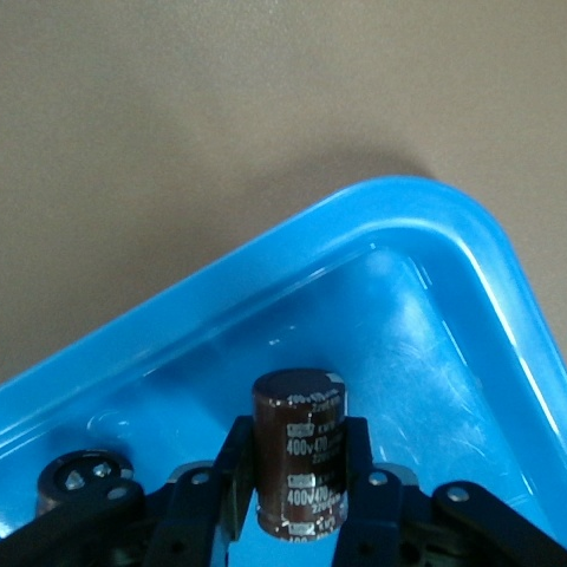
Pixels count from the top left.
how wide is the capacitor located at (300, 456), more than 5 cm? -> No
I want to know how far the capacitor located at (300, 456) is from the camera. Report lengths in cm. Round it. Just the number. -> 13
